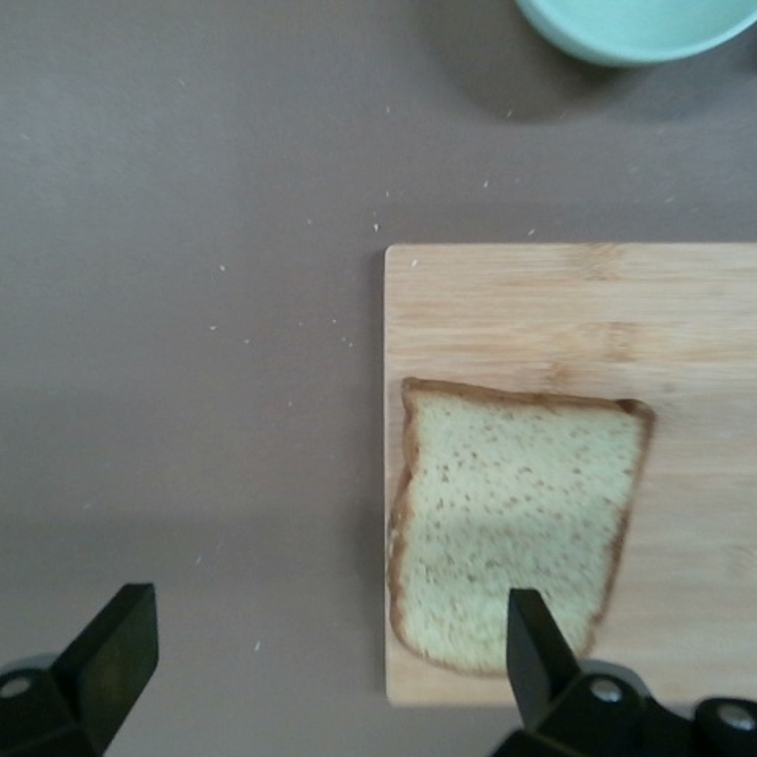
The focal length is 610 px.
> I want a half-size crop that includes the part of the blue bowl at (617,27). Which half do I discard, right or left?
left
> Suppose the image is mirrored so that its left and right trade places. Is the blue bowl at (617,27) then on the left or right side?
left
